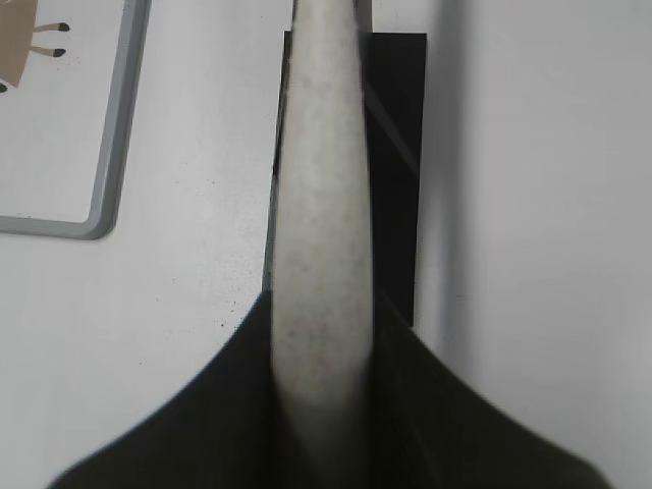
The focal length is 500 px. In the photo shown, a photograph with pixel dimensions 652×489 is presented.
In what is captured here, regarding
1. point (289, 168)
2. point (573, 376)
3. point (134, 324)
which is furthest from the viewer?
point (134, 324)

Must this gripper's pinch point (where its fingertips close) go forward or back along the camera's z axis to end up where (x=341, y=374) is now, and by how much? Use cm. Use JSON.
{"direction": "back", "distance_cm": 3.6}

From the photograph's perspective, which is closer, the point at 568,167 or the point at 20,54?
the point at 568,167

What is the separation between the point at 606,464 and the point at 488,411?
0.714 ft

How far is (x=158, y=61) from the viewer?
0.291 metres

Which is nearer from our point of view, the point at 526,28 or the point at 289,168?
the point at 289,168

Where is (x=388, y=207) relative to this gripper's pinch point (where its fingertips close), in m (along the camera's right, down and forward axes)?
(0.033, -0.035, 0.138)

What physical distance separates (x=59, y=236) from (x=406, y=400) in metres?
0.258

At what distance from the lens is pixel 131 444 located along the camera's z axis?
63 mm

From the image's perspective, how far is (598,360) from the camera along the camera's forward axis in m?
0.245

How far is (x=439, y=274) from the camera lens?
0.258 meters

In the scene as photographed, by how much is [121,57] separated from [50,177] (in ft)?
0.258

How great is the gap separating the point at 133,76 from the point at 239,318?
0.498ft

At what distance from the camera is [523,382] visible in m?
0.247

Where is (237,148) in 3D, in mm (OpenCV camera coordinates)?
(-50, -43, 278)

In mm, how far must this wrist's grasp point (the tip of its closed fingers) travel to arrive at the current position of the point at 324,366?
37

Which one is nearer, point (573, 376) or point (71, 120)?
point (573, 376)

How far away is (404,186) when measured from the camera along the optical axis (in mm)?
259

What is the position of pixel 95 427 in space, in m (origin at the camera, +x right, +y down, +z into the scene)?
(-0.122, 0.106, 0.264)

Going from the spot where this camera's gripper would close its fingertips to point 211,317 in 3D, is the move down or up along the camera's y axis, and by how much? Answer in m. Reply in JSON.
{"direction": "down", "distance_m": 0.024}

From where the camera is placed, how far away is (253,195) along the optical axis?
0.274m

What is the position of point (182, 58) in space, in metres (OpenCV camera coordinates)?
(-0.083, -0.096, 0.289)

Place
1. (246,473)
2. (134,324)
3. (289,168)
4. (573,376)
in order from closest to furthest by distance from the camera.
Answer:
(246,473)
(289,168)
(573,376)
(134,324)

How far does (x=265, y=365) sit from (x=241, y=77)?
228 mm

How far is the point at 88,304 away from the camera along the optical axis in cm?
27.4

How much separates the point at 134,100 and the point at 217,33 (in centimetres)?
6.1

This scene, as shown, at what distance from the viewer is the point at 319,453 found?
0.085 m
